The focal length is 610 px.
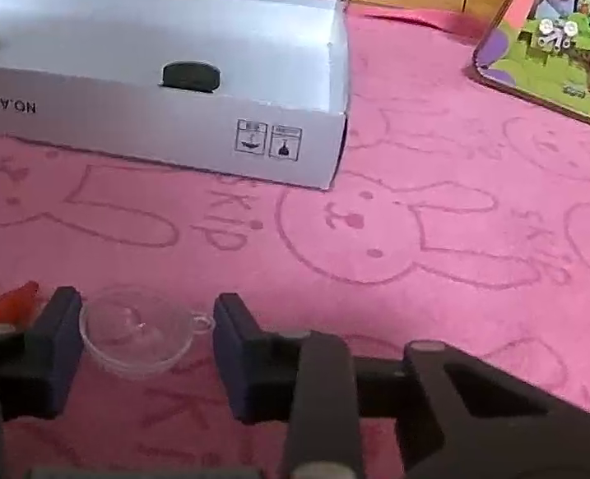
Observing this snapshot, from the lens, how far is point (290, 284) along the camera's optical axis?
210mm

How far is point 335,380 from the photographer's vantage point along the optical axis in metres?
0.085

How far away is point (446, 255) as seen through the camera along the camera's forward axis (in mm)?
240

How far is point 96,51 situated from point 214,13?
108 millimetres

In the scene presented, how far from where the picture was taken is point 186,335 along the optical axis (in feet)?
0.592

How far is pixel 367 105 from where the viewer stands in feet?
1.179

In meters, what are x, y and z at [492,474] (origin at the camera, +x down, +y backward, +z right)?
(0.026, -0.063, 0.023)

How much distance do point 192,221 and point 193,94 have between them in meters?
0.053

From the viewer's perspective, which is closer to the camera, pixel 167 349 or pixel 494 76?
pixel 167 349

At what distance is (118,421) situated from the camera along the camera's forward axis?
15.0cm

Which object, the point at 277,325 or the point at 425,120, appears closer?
the point at 277,325

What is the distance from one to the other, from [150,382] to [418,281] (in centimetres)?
10.5

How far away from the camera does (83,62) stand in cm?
35.1

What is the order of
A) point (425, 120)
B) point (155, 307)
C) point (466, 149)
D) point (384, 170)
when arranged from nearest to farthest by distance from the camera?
point (155, 307)
point (384, 170)
point (466, 149)
point (425, 120)

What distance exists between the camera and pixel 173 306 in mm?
192

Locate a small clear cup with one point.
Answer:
[142, 338]

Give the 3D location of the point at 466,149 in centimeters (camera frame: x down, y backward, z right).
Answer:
(-4.6, -32.5, 9.5)

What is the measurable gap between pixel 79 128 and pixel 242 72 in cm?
14.3
